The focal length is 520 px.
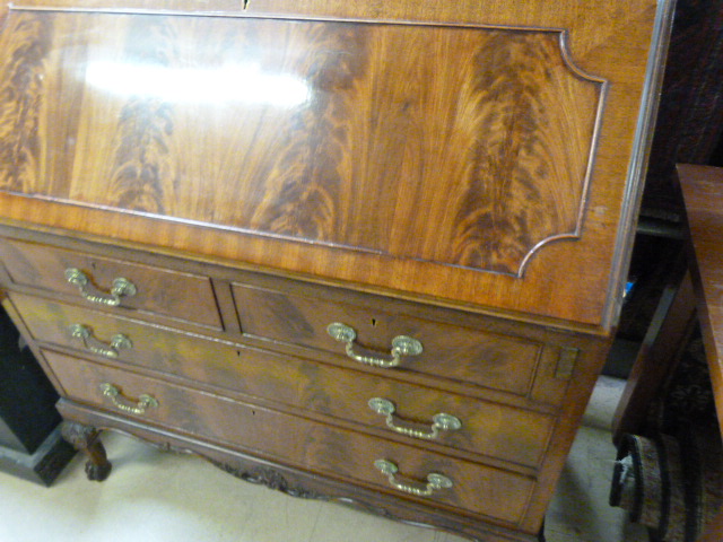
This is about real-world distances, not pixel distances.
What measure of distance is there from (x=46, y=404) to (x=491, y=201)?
142 cm

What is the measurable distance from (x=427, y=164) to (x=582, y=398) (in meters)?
0.42

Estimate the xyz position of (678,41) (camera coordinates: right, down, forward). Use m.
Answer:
(0.68, -0.50, 1.13)

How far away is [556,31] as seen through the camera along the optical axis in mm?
759

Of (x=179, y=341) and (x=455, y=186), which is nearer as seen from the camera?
(x=455, y=186)

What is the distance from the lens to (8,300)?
3.69ft

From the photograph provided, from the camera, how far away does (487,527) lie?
1.06m

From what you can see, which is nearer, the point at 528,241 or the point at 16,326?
the point at 528,241

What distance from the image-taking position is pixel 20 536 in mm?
1394

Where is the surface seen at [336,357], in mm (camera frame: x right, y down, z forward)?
(-44, 149, 906)

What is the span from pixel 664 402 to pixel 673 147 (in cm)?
66

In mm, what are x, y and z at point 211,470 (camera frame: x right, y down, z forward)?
(-441, 587, 1542)

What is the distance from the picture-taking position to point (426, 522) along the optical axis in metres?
1.10

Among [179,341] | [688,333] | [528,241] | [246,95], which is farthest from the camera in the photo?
[688,333]

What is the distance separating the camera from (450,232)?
765mm

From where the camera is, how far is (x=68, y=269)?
3.19 ft

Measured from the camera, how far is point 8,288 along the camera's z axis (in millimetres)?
1094

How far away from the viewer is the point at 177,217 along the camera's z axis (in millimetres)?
859

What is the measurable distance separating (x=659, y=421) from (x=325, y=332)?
106 cm

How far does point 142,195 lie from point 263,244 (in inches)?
9.4

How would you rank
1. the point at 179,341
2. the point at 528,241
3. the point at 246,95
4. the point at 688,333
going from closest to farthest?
the point at 528,241 → the point at 246,95 → the point at 179,341 → the point at 688,333

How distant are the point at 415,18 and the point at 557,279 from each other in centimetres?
45
